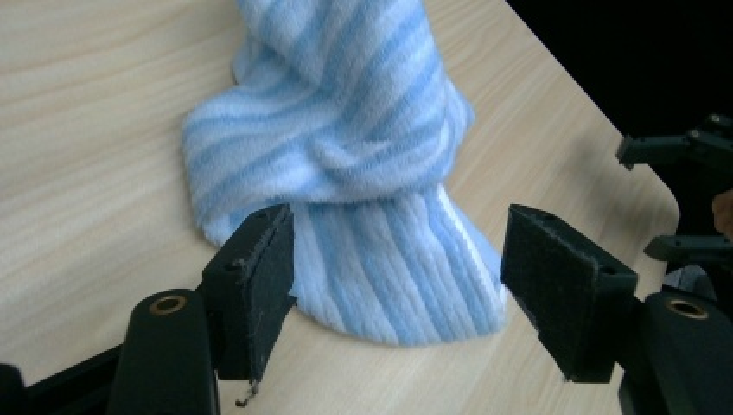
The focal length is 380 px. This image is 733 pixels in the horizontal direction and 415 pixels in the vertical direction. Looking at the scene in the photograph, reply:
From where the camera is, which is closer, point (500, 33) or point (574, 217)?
point (574, 217)

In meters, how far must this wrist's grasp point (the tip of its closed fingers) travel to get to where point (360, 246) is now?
0.061

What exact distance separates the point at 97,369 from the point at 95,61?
179mm

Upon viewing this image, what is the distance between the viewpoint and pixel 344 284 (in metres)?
0.173

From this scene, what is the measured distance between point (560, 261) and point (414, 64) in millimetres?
102

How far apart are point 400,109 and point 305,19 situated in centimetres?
6.1

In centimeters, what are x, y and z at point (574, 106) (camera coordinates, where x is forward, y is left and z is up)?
(36.9, -20.8, 10.0)

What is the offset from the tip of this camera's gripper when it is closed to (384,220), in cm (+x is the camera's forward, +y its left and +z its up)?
(5.4, 0.2, 0.1)

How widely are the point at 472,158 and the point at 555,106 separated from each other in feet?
0.468

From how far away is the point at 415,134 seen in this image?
0.503 ft

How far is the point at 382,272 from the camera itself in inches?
6.71

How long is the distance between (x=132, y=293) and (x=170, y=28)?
0.145 m

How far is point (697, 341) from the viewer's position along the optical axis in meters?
0.056

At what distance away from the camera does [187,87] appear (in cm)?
19.7

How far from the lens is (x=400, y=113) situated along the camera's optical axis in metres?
0.153

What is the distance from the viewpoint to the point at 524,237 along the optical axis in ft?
0.300

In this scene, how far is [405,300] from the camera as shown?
174 millimetres

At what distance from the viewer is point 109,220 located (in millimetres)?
159

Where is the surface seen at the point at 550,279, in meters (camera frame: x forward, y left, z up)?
(0.081, -0.041, -0.016)

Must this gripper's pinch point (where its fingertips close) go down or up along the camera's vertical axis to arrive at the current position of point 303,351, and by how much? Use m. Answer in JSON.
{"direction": "down", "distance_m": 0.060}

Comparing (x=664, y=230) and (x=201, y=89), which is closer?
(x=201, y=89)

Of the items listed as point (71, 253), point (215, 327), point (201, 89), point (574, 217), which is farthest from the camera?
point (574, 217)

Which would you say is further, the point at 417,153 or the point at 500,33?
the point at 500,33

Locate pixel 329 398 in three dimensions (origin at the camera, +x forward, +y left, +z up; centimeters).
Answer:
(16.9, 1.6, -8.7)

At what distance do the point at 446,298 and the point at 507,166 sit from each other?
0.151m

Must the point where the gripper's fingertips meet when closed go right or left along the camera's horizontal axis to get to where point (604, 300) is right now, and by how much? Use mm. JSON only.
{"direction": "right", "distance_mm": 33}

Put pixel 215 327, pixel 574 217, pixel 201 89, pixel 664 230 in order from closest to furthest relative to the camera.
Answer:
1. pixel 215 327
2. pixel 201 89
3. pixel 574 217
4. pixel 664 230
